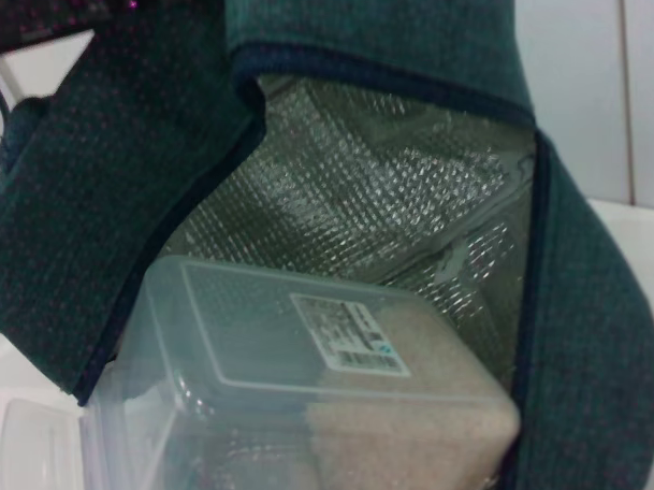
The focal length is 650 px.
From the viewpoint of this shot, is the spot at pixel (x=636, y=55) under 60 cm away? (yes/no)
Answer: Yes.
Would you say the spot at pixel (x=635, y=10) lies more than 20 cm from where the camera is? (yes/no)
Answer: Yes.
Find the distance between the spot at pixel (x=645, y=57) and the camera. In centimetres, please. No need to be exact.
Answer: 29 cm.
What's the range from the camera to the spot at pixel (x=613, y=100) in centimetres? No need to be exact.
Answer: 31 cm.
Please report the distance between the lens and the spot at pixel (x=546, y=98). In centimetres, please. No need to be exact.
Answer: 34 cm.
